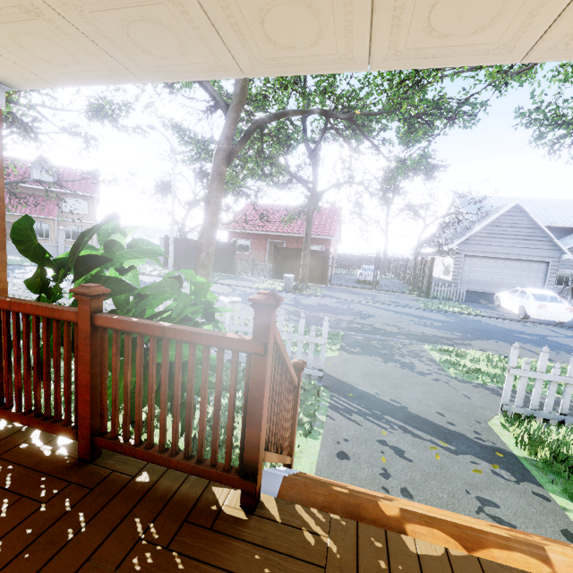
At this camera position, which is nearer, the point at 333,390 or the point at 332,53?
the point at 332,53

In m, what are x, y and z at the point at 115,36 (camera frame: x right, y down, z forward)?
(-1.22, -1.79, 2.05)

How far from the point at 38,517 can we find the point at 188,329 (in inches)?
45.0

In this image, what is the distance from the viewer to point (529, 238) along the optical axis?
18672 millimetres

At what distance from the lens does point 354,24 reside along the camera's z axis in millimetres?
1760

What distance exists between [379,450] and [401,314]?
409 inches

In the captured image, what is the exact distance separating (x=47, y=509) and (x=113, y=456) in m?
0.40

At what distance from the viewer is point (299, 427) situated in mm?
3635

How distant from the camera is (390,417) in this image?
4.10 meters

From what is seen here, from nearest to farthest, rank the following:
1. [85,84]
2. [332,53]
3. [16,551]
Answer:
[16,551], [332,53], [85,84]

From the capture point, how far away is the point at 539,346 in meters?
9.51

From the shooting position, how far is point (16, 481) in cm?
159

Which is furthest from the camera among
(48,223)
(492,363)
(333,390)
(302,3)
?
(48,223)

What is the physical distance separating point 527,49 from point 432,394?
4798mm

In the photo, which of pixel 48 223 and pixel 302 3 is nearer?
pixel 302 3

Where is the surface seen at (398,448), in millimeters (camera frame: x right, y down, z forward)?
(1324, 1915, 3377)

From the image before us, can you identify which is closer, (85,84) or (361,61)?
(361,61)

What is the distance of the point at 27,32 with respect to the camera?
210cm

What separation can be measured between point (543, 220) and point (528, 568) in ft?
106

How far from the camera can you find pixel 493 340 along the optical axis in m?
9.69

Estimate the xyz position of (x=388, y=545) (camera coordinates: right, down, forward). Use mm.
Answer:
(502, 1279, 1414)

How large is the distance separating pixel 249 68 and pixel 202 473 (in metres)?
2.86

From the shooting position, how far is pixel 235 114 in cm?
838
